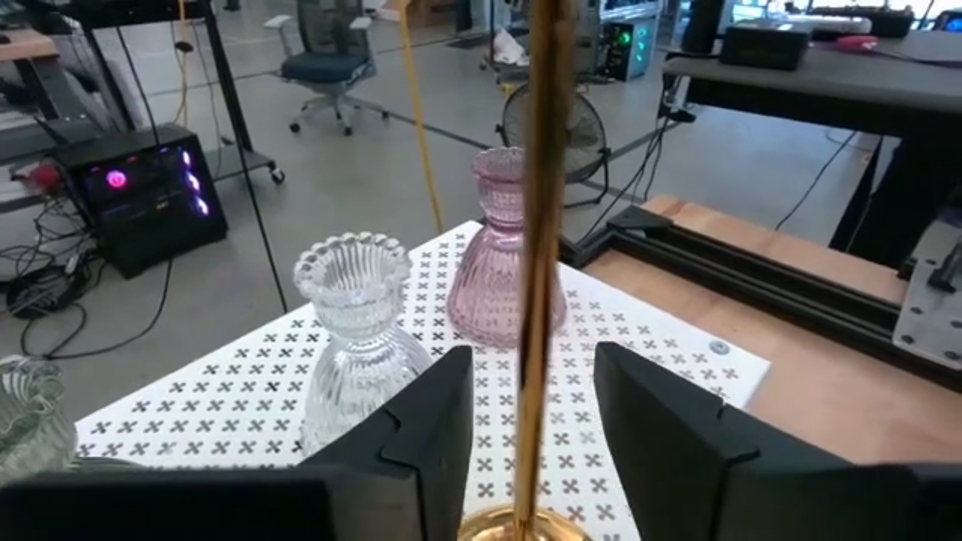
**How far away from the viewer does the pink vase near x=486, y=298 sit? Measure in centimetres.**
25.4cm

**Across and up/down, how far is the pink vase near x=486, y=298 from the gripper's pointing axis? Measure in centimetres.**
1.0cm to the left, 4.3cm down

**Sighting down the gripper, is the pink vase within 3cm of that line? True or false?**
false

